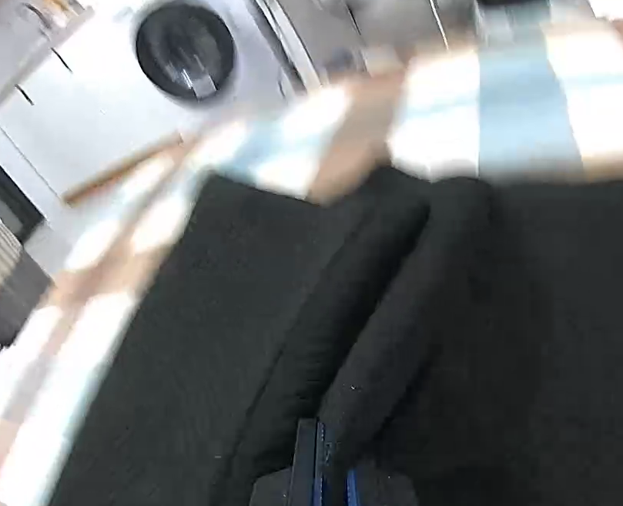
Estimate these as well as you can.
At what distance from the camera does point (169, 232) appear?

44.0 centimetres.

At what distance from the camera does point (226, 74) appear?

201.1 centimetres.

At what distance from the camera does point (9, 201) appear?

292.0 centimetres.

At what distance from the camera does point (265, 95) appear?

210.8 centimetres.

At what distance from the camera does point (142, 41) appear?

203.1 centimetres.

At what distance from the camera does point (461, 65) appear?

43.3 centimetres.

